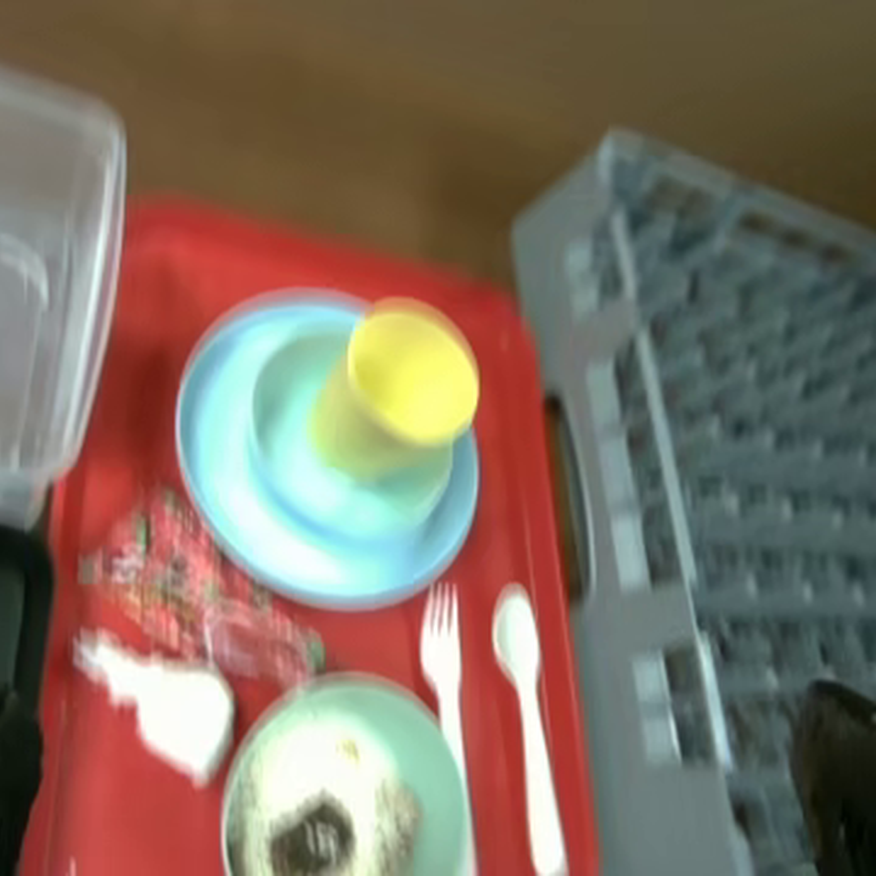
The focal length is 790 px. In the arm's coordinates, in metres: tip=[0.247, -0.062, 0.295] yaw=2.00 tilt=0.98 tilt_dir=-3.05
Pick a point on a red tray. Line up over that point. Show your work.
Red tray: pixel (125, 818)
Where the gripper would land: (89, 784)
Gap right in the picture: about 0.017 m
Gap up in the picture: about -0.013 m
Picture right, in the arm's axes = (cos(yaw), sin(yaw)) = (cos(2.00), sin(2.00)) = (-0.416, 0.909)
Picture up, in the arm's axes = (-sin(yaw), cos(yaw)) = (-0.909, -0.416)
Move = gap right * picture right + gap up * picture up = 0.017 * (-0.416, 0.909) + (-0.013) * (-0.909, -0.416) = (0.005, 0.021) m
Goal = tip + move = (0.247, -0.062) + (0.005, 0.021) = (0.252, -0.041) m
Distance to move = sqrt(0.005^2 + 0.021^2) = 0.022 m
Lined up before the move (within 0.02 m)? 0.022 >= 0.02, so no
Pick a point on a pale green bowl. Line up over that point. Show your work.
Pale green bowl: pixel (351, 697)
Where the gripper would land: (89, 784)
Gap right in the picture: about 0.111 m
Gap up in the picture: about 0.043 m
Picture right, in the arm's axes = (cos(yaw), sin(yaw)) = (cos(2.00), sin(2.00)) = (-0.416, 0.909)
Picture up, in the arm's axes = (-sin(yaw), cos(yaw)) = (-0.909, -0.416)
Move = gap right * picture right + gap up * picture up = 0.111 * (-0.416, 0.909) + 0.043 * (-0.909, -0.416) = (-0.085, 0.083) m
Goal = tip + move = (0.247, -0.062) + (-0.085, 0.083) = (0.162, 0.021) m
Distance to move = sqrt((-0.085)^2 + 0.083^2) = 0.119 m
Lined up before the move (within 0.02 m)? 0.119 >= 0.02, so no
